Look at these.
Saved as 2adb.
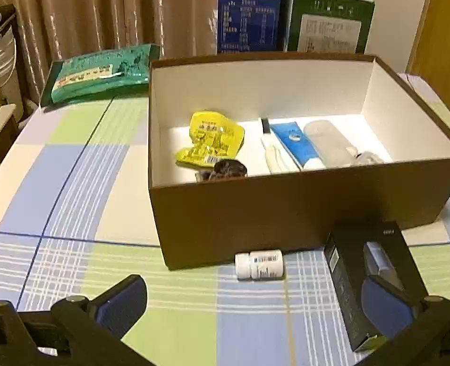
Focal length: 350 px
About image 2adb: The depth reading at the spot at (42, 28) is 53 inches.
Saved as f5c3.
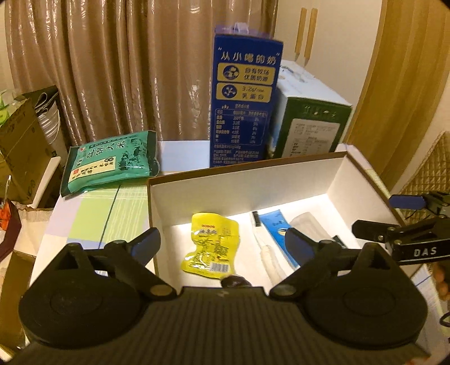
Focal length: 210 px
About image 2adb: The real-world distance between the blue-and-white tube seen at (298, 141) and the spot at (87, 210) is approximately 12 inches.
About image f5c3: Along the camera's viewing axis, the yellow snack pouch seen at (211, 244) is 12 inches out.
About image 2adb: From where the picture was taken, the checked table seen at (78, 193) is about 17 inches away.
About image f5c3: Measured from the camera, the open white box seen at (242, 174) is 12 inches away.
